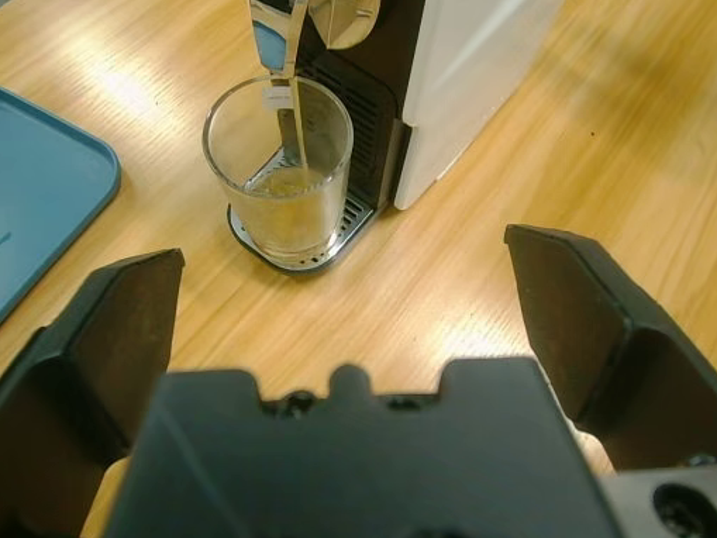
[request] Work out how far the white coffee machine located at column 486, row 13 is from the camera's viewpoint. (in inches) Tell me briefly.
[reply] The depth is 7.5 inches.
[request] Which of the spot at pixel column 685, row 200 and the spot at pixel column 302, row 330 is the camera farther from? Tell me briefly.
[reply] The spot at pixel column 685, row 200, it's more distant.
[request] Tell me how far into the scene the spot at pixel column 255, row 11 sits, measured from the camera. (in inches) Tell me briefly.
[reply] Roughly 6.6 inches.
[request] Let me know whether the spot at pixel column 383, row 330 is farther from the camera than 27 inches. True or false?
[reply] False.
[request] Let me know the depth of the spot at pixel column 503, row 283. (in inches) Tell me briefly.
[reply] Approximately 11.7 inches.
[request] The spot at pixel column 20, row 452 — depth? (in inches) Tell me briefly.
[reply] Roughly 2.4 inches from the viewpoint.
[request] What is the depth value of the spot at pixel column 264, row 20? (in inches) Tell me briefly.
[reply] 6.6 inches from the camera.
